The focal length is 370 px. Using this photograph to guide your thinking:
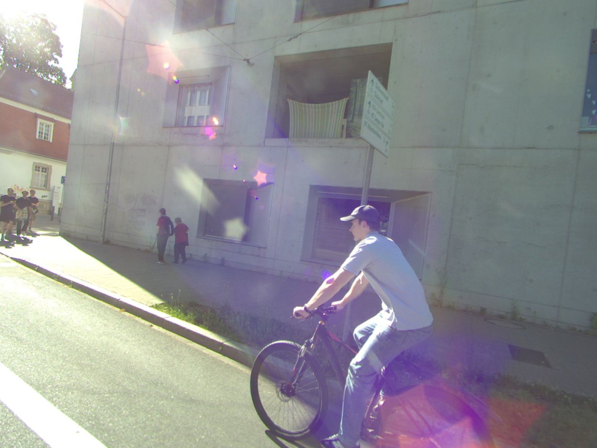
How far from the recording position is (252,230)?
1182 centimetres

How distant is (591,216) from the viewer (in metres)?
8.01

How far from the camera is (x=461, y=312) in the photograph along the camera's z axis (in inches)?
340

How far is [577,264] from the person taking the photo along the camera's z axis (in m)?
8.06

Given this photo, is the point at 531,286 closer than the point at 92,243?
Yes

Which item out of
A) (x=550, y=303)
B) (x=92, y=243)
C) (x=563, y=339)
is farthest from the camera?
(x=92, y=243)

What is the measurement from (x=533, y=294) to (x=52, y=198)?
32.3 metres

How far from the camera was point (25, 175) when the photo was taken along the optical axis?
26682 mm

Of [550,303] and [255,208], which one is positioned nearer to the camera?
[550,303]

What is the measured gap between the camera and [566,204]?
8181 mm

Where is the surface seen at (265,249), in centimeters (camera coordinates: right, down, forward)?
(-102, 74, 1114)

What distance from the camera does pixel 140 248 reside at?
13320 mm

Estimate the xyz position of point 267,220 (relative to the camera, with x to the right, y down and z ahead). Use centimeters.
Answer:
(-98, -10, 1120)

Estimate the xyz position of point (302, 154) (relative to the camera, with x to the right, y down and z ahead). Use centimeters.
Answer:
(9, -194, 1081)

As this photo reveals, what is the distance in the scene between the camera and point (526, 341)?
21.9 ft

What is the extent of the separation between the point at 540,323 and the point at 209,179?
975cm

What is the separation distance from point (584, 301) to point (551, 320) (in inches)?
27.8

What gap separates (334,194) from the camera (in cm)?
1073

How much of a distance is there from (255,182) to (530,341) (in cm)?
785

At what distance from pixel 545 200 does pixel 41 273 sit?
37.4 ft

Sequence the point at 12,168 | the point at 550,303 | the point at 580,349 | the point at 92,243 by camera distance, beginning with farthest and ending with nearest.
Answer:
the point at 12,168 → the point at 92,243 → the point at 550,303 → the point at 580,349

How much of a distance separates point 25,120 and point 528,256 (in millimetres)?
32544

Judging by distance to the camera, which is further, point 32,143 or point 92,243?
point 32,143
